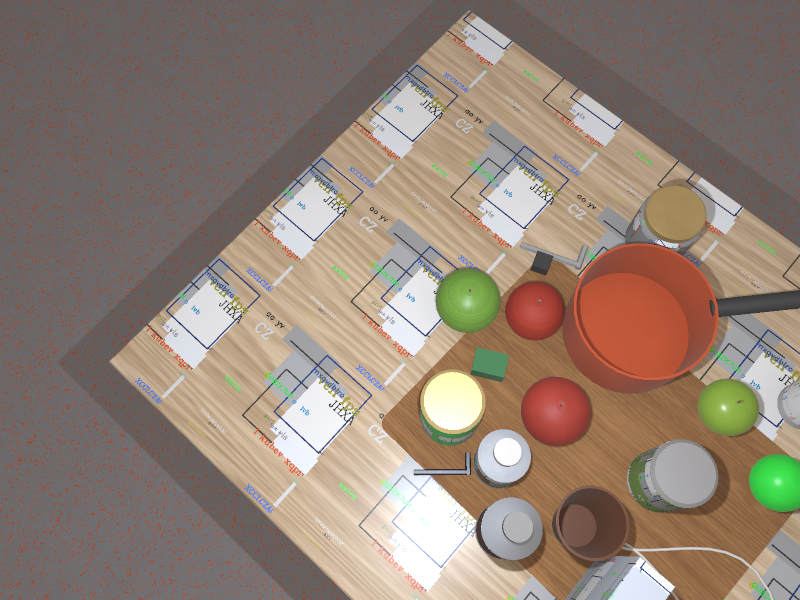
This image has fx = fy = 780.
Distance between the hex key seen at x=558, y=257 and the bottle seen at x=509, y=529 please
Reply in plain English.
Around 15.8 in, point to point.
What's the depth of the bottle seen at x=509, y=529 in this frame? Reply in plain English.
That's 31.0 in.
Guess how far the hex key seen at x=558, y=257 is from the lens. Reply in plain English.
41.3 in.
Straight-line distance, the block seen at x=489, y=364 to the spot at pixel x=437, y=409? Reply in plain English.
Estimated: 5.0 in.
